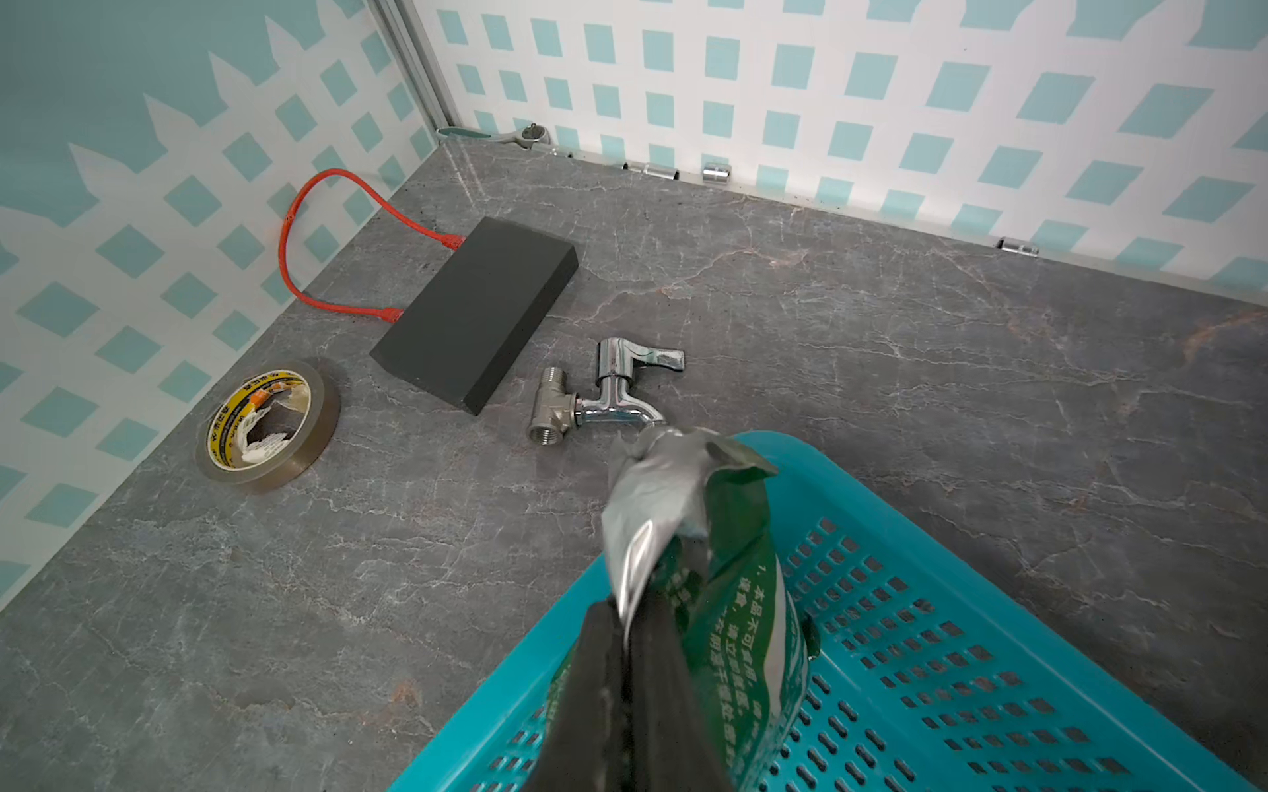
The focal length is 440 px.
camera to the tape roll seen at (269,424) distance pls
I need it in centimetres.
Depth: 35.1 centimetres.

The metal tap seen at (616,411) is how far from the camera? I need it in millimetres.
About 314 millimetres from the camera.

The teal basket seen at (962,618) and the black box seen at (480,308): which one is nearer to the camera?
The nearer one is the teal basket.

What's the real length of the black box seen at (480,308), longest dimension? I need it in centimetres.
Approximately 16.3 centimetres.

